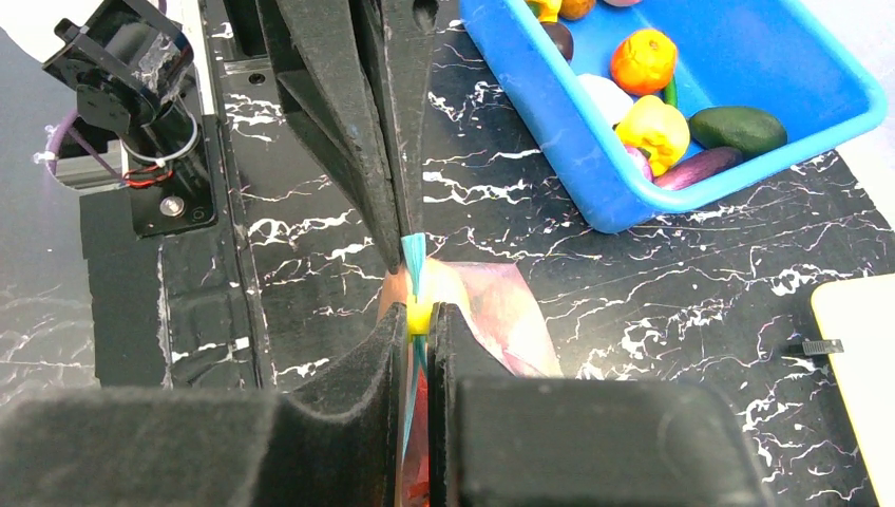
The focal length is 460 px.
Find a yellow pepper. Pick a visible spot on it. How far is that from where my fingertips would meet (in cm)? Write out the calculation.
Where the fingertips would meet: at (422, 311), depth: about 14.9 cm
Yellow pepper: at (653, 129), depth: about 44.7 cm
Ahead = object depth - fingertip depth = 44.7 - 14.9 = 29.8 cm
Right of the fingertips: about 21.0 cm
Down from the fingertips: about -14.4 cm
Total distance = sqrt(ahead^2 + right^2 + down^2) = sqrt(29.8^2 + 21.0^2 + (-14.4)^2) = 39.2 cm
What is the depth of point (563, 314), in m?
0.434
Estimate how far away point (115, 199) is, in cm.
41.4
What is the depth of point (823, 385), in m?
0.445
